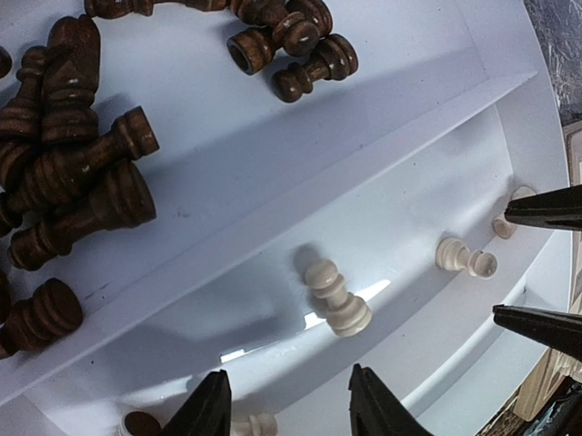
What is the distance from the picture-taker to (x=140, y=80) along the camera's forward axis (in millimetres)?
80

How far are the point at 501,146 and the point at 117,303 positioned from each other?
0.189m

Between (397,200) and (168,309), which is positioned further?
(397,200)

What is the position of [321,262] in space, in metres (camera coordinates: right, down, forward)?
(0.013, 0.015, 0.105)

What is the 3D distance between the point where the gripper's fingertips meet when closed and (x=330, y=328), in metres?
0.030

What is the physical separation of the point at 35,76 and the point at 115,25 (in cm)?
2.9

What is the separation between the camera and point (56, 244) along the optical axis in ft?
0.228

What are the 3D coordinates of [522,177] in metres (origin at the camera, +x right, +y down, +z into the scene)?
(0.136, -0.024, 0.141)

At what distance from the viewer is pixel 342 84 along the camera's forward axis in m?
0.102

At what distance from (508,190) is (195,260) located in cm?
16.8

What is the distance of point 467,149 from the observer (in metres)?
0.129

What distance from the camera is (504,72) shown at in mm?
119

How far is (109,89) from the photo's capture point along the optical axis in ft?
0.254

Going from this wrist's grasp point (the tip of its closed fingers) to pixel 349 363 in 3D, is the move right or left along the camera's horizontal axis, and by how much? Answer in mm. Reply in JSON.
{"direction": "right", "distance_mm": 26}

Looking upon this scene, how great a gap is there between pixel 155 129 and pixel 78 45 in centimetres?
3.5

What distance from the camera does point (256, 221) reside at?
8.9 cm

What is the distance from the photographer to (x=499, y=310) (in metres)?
0.089

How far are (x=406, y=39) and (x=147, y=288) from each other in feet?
0.438

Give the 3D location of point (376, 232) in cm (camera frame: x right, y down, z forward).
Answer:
(3.5, 0.5, 11.6)

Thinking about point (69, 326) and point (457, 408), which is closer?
point (69, 326)

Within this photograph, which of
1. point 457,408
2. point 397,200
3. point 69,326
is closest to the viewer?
point 69,326

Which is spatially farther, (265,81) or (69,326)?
(265,81)

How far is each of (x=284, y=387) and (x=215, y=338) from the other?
38mm

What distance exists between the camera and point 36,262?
69mm

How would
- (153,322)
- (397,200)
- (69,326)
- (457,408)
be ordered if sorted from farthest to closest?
(457,408), (397,200), (153,322), (69,326)

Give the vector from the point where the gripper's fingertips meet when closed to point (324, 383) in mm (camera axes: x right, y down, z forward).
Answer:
(15, 16, 28)

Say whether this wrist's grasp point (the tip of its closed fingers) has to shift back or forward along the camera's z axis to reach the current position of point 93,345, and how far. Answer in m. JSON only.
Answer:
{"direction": "back", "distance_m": 0.031}
